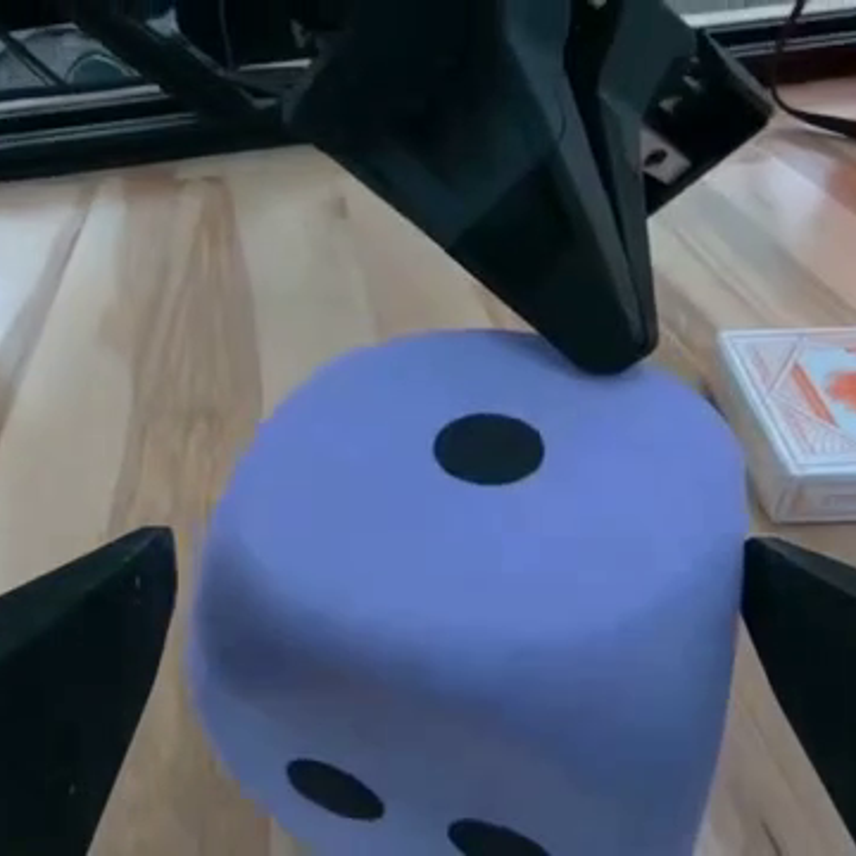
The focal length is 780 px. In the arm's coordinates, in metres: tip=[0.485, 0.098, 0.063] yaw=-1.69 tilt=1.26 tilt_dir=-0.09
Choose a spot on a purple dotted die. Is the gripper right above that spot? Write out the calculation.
Purple dotted die: pixel (464, 638)
Where the gripper would land: (462, 562)
Error right in the picture ≈ -0.001 m
Error up in the picture ≈ -0.017 m
Picture right, in the arm's axes = (cos(yaw), sin(yaw)) = (cos(-1.69), sin(-1.69)) = (-0.119, -0.993)
Picture up, in the arm's axes = (-sin(yaw), cos(yaw)) = (0.993, -0.119)
Move = error right · picture right + error up · picture up = -0.001 · (-0.119, -0.993) + (-0.017) · (0.993, -0.119) = (-0.017, 0.003) m
Goal = tip + move = (0.485, 0.098) + (-0.017, 0.003) = (0.468, 0.101) m
Length of the move = √((-0.017)² + 0.003²) = 0.017 m
Lined up (within 0.02 m)? 0.017 < 0.02, so yes
